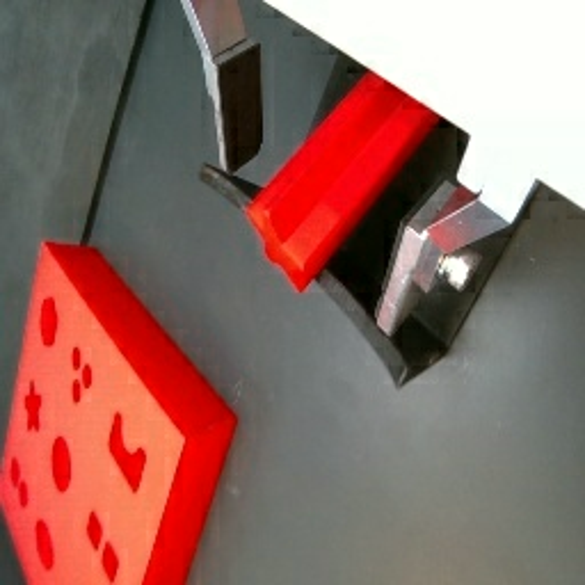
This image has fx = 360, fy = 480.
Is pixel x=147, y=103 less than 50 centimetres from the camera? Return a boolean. true
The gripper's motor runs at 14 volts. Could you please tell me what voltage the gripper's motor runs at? 14 volts
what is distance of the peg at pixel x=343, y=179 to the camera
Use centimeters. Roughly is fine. 14 centimetres
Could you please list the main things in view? Red block with holes, red bar, metal gripper, grey surface
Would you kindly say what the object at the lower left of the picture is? It is a red block with variously shaped cutouts in its lighter face.
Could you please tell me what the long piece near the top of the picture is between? The gripper's two fingers
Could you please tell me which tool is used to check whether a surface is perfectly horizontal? A spirit level
